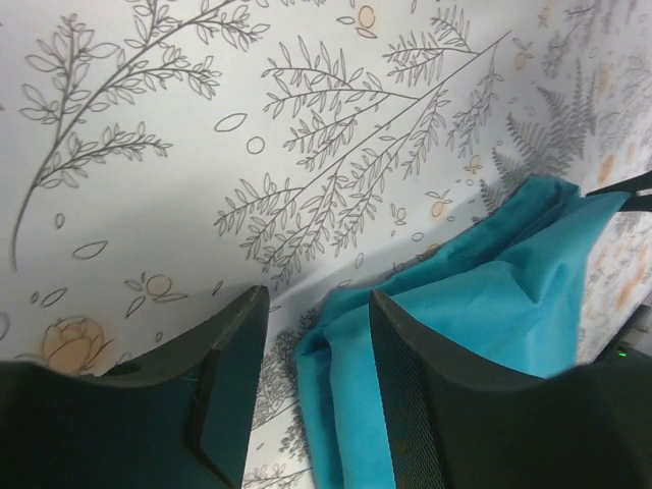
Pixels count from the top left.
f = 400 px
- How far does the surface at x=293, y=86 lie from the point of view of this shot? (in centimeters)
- 13 cm
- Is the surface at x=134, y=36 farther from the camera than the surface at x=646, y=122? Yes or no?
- no
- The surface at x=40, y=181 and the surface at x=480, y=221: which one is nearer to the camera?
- the surface at x=40, y=181
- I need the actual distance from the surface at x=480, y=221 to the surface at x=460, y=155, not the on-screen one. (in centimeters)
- 5 cm
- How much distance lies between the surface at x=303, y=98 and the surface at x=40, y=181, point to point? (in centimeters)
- 8 cm
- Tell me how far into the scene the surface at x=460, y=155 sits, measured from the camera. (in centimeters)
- 20 cm
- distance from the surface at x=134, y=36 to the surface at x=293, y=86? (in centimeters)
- 5 cm
